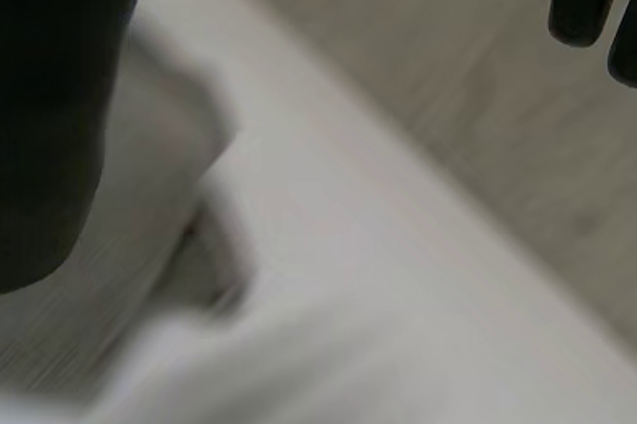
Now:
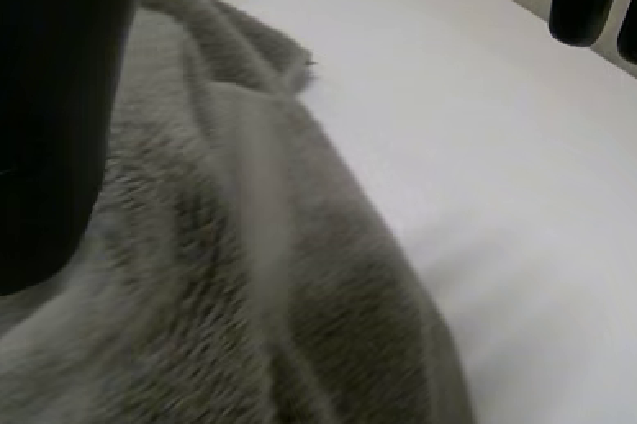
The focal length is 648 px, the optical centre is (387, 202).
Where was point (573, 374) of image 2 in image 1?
out of view
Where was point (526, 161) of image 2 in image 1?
[337, 249]
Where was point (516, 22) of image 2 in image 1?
[354, 114]
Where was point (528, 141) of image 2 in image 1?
[342, 231]
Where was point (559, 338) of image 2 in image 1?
out of view
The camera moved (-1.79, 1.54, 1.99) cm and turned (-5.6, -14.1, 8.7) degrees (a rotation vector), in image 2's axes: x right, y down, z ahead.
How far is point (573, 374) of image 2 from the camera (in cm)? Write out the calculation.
Same point in image 1: out of view, so can't triangulate
Estimated depth ≈ 39.2 cm
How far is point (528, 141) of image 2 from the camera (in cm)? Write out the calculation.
Same point in image 1: (342, 231)
Lens distortion: small
Without the rotation = (342, 231) rotated by (5.6, 14.1, -8.7) degrees = (502, 162)
Shift in x = 502 − 528 = -26 px
Pixels from centre = 502 − 387 = 115 px
Depth = (focal length × move right − pixels from centre × move ahead) ÷ shift = (648 × (-1.79) − 115 × 1.99) ÷ (-26) = (-1159.92 − 228.85) ÷ (-26) = -1388.77 ÷ (-26) = 53.4 cm
